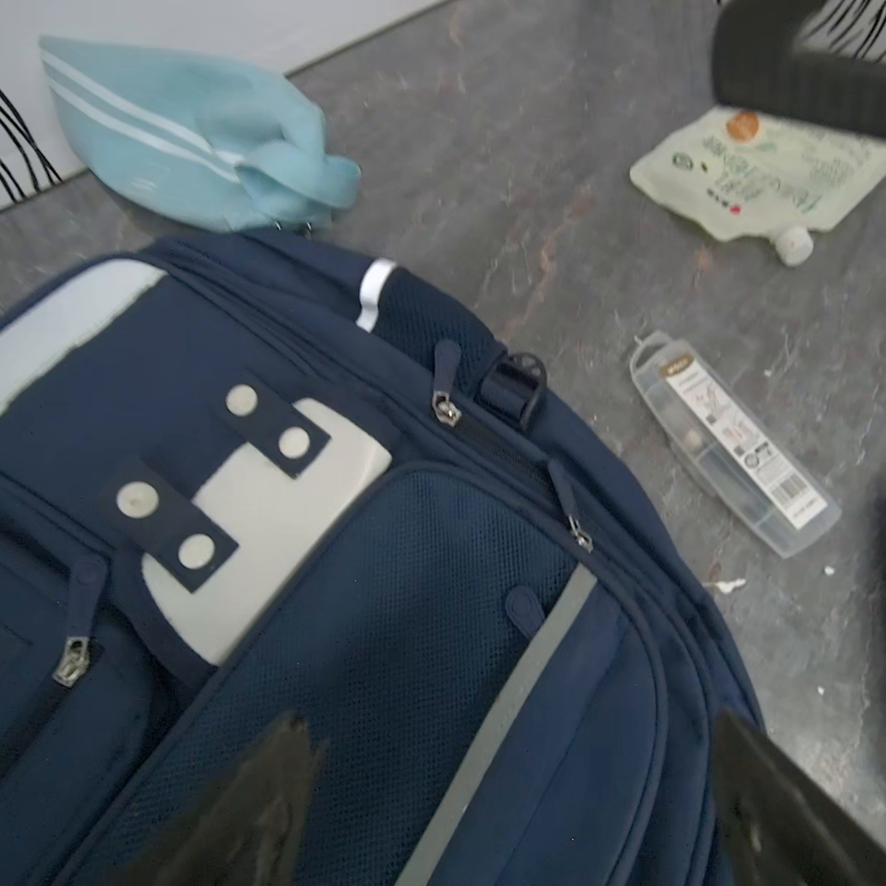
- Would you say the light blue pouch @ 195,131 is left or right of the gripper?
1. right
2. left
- 2.
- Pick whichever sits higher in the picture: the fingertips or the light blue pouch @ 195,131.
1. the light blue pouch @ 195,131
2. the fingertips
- 1.
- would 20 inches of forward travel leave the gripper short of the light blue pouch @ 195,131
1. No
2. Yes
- 1.
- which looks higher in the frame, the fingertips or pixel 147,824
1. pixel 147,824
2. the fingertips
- 2.
